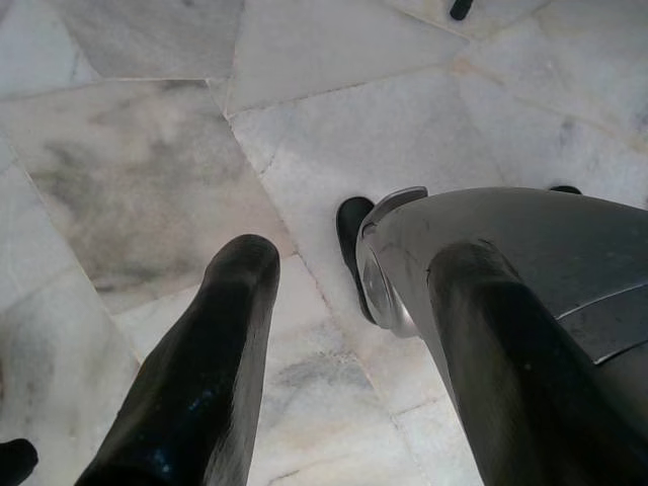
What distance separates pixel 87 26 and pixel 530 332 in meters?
0.689

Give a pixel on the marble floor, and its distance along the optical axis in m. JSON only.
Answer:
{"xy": [152, 172], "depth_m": 0.582}

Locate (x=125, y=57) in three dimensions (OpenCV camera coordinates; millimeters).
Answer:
(-271, -265, 565)

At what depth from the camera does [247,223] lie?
58.7 cm

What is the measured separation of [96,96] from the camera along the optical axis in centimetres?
57.1

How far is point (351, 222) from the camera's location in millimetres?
557

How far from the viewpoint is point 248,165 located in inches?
22.80

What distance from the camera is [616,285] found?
10.4 centimetres

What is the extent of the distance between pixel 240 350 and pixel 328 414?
0.603 meters

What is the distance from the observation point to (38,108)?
1.883ft

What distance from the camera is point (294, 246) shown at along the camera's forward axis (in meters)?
0.590

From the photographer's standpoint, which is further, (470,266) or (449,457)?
(449,457)

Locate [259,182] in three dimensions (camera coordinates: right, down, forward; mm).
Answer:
(-84, -90, 581)

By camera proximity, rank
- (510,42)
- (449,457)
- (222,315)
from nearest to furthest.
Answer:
1. (222,315)
2. (510,42)
3. (449,457)

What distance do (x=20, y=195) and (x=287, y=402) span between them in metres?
0.494

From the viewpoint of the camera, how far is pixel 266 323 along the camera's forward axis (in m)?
0.092

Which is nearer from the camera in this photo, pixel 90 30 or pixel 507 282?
pixel 507 282

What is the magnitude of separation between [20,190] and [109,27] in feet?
0.872
